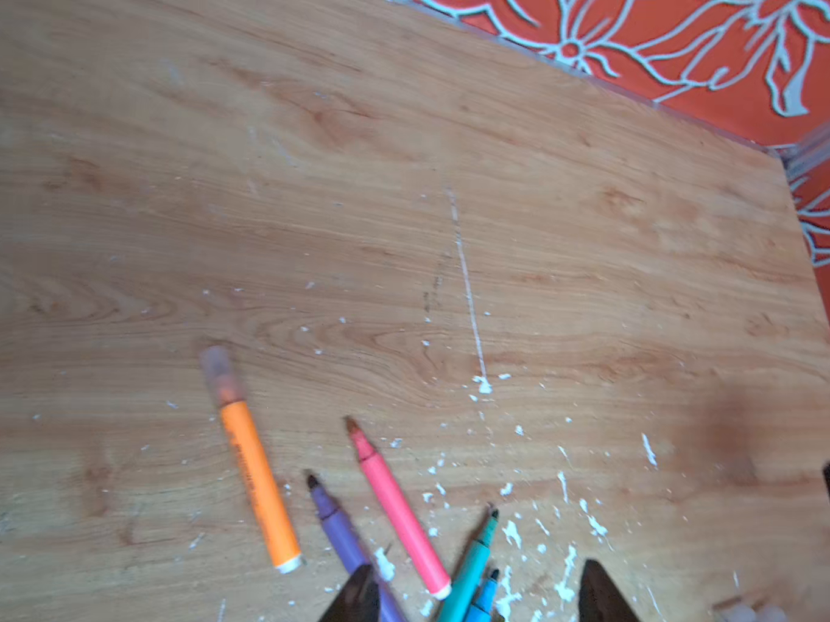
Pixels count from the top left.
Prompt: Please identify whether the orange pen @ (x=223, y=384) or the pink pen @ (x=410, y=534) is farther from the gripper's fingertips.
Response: orange pen

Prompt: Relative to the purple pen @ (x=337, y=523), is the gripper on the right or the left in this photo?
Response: right

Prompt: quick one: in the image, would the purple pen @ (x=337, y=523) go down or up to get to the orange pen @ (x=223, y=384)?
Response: up

